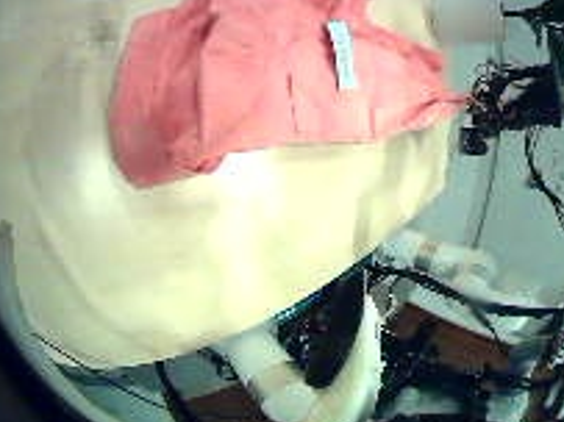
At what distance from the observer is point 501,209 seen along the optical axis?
0.794 metres

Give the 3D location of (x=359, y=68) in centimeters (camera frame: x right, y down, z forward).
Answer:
(10.7, -20.2, 23.9)

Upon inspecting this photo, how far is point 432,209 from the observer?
3.839 feet

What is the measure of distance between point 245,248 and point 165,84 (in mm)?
218

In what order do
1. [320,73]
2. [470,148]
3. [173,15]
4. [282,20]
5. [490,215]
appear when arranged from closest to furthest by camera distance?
[173,15] → [282,20] → [320,73] → [470,148] → [490,215]

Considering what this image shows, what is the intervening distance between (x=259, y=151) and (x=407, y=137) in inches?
14.51

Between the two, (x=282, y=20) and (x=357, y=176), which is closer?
(x=282, y=20)

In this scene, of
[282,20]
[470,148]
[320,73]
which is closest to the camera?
[282,20]

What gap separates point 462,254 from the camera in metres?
0.410

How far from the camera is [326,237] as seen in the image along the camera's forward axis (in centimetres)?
37.9

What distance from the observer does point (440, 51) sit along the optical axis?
380mm

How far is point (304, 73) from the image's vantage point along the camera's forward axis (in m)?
0.200

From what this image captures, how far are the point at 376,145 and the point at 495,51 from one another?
101.1 centimetres

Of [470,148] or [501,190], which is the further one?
[501,190]

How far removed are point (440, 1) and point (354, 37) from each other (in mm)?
451

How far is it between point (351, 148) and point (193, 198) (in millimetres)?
250

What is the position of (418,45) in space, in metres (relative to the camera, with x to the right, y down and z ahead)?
(0.276, -0.327, 0.278)

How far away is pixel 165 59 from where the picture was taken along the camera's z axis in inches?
5.36

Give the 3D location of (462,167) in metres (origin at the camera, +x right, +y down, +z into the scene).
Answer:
(0.999, -0.166, 0.896)

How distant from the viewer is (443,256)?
0.438m

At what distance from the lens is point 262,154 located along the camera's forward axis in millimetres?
255

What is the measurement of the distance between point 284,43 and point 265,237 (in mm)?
248

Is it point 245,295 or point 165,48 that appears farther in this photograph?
point 245,295
